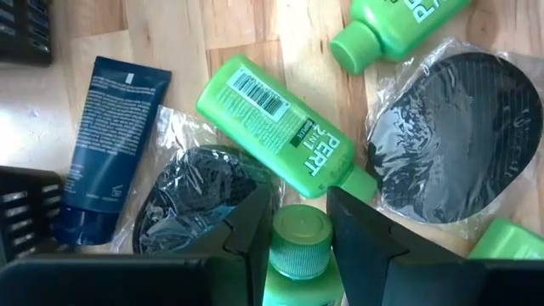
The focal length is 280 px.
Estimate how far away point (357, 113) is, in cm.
15.4
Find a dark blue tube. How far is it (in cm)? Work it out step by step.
Pixel: (111, 144)
Edges: (88, 245), (134, 64)
Size in the image = sqrt((134 - 88)^2 + (245 - 64)^2) = 187 px
Physical size ≈ 10.3 cm
Depth = focal length * physical size / size in the image = 280 * 10.3 / 187 = 15.4 cm
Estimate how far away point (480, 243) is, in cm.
14.4
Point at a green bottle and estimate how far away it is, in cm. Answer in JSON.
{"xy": [299, 247], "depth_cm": 8.6}
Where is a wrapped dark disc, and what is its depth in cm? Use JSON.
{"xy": [450, 140], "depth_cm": 14.2}
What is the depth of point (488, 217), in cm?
15.1
